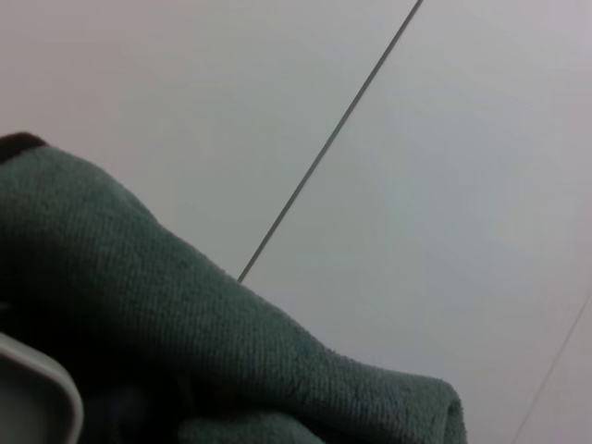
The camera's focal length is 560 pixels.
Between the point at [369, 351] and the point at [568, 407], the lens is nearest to the point at [369, 351].
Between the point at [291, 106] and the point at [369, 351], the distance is 22.6 cm.
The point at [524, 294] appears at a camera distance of 59.0 cm.
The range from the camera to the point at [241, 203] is 43.1 cm.
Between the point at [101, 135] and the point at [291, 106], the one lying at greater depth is the point at [291, 106].
